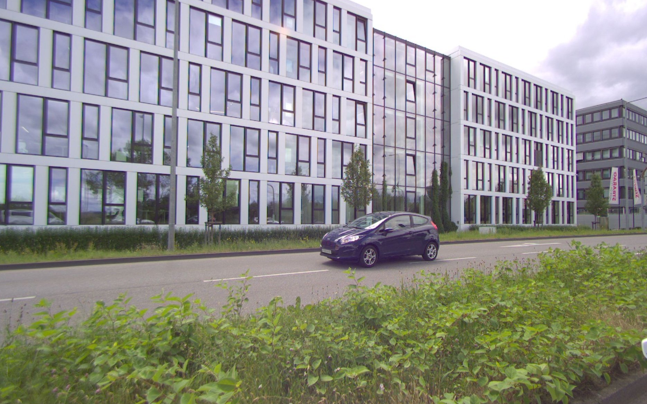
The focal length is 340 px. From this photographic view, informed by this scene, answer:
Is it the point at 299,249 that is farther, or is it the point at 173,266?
the point at 299,249

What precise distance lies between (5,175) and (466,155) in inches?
1433

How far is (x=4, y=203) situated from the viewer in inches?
686

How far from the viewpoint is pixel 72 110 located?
18764mm

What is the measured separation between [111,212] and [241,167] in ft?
27.0

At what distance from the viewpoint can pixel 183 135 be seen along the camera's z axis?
21587mm

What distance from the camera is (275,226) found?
23.8 meters

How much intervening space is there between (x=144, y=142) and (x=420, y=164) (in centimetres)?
2477

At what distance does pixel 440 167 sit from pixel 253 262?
99.8 ft

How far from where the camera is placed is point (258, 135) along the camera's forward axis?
24.2 metres

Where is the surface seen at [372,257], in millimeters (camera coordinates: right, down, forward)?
(1354, 1451, 9270)

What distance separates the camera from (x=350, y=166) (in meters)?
23.1

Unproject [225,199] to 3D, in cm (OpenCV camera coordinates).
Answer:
(-524, -15, 1834)

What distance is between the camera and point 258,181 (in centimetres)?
2406

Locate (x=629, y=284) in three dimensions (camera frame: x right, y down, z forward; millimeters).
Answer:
(4475, 1165, 4881)

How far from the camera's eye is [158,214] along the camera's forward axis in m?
20.9

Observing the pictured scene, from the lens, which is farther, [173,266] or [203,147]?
[203,147]

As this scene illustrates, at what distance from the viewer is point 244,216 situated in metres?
23.4

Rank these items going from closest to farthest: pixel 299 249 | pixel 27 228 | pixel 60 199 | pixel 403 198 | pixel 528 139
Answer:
pixel 299 249 → pixel 27 228 → pixel 60 199 → pixel 403 198 → pixel 528 139

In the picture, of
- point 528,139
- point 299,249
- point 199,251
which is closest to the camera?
point 199,251

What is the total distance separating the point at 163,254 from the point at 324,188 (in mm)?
17694

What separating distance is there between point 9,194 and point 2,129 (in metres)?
3.14

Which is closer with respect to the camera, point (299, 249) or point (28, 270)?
point (28, 270)
